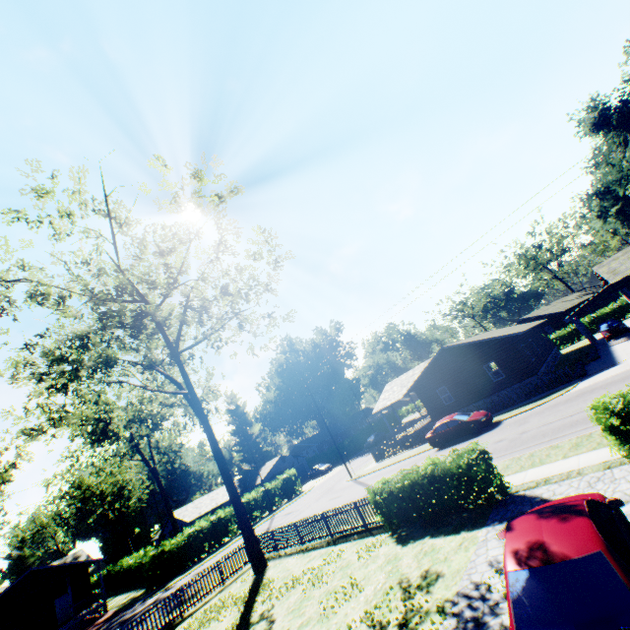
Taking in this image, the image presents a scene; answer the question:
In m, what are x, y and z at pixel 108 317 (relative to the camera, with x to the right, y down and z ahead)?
(-11.27, 0.13, 17.22)

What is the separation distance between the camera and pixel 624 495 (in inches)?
299

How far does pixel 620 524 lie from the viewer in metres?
5.14

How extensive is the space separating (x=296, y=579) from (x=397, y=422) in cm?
5580

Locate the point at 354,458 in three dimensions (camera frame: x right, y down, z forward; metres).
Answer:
(6.13, 22.01, 48.41)

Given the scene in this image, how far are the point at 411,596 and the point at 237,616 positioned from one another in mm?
8932

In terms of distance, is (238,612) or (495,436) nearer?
(238,612)

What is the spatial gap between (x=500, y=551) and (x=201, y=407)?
1669cm

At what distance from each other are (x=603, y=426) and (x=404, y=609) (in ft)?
23.5

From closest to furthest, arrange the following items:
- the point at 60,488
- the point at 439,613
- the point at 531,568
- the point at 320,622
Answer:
1. the point at 531,568
2. the point at 439,613
3. the point at 320,622
4. the point at 60,488

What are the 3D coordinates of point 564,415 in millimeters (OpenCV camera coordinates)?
(12440, 5030, 15703)

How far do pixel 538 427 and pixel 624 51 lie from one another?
155 ft

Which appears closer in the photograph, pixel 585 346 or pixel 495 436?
pixel 495 436

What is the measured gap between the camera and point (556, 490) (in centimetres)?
939

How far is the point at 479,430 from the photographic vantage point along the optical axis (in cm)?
2162

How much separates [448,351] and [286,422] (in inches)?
2255

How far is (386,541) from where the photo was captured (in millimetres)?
12258

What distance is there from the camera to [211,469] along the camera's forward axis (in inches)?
2911

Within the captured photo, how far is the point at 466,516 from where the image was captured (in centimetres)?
1085

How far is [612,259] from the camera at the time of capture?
100ft

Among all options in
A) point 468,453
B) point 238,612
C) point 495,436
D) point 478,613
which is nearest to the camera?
point 478,613

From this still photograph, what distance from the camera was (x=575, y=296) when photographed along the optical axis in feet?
184

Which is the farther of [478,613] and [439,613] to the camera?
[439,613]
